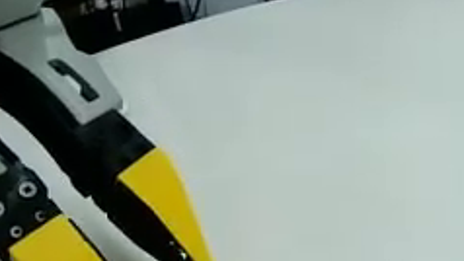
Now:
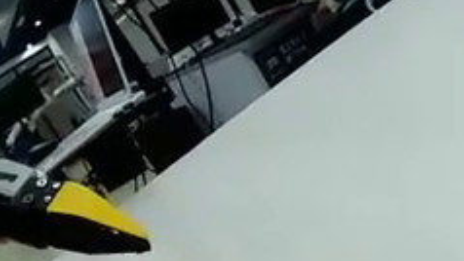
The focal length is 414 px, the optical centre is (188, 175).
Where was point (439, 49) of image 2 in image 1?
[453, 25]
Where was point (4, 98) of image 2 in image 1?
out of view
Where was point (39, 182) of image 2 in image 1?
moved
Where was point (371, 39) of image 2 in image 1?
out of view
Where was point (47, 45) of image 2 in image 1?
out of view
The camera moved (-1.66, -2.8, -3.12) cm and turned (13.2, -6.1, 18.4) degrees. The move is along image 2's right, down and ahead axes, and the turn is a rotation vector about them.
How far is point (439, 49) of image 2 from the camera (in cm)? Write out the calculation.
Same point in image 1: (453, 25)
Lens distortion: too large to triangulate
Depth by eye ≈ 45.1 cm
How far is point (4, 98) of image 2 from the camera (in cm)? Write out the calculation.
Same point in image 1: out of view, so can't triangulate
Depth by eye ≈ 334.6 cm
